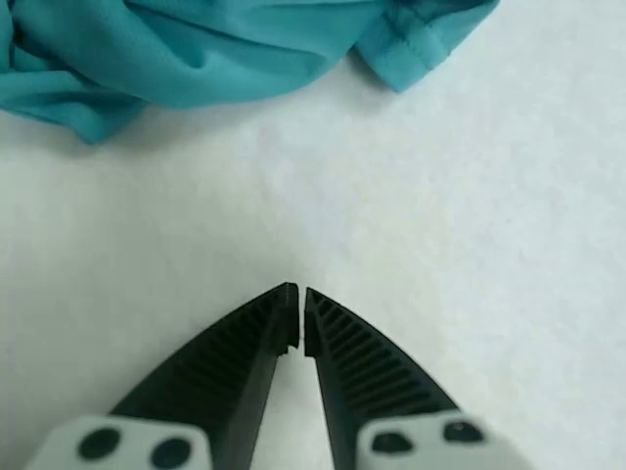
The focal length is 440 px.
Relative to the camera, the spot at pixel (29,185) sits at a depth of 14.3 centimeters.
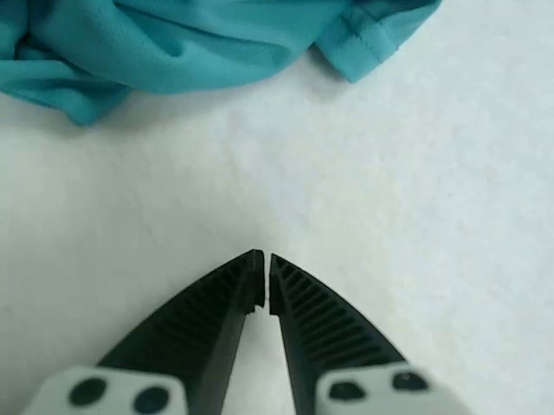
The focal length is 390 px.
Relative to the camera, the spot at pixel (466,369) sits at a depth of 14.0 centimeters.
